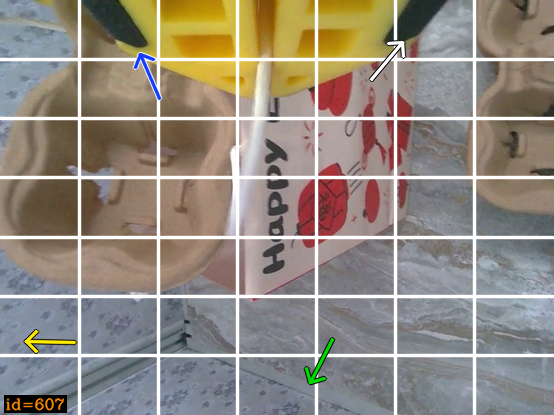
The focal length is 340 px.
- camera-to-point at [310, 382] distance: 19 inches
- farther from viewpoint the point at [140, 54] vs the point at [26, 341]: The point at [26, 341]
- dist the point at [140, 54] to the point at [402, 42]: 2 inches
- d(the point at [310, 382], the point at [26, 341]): 17 inches
